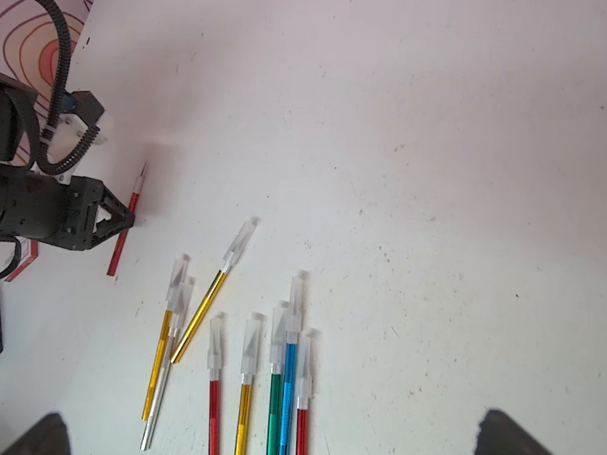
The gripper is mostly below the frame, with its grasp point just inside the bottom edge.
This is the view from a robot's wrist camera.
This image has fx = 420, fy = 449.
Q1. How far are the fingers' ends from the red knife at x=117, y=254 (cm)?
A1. Roughly 44.8 centimeters.

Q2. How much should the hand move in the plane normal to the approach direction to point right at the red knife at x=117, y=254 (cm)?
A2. To center the red knife at x=117, y=254 on the tool axis, the gripper moves 19.2 centimeters to the left and 19.4 centimeters down.

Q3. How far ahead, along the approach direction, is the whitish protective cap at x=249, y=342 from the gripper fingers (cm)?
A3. 20.6 centimeters in the pointing direction.

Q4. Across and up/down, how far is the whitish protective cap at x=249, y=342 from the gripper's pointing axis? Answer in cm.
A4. It's 2.5 centimeters to the left and 17.6 centimeters down in the gripper's frame.

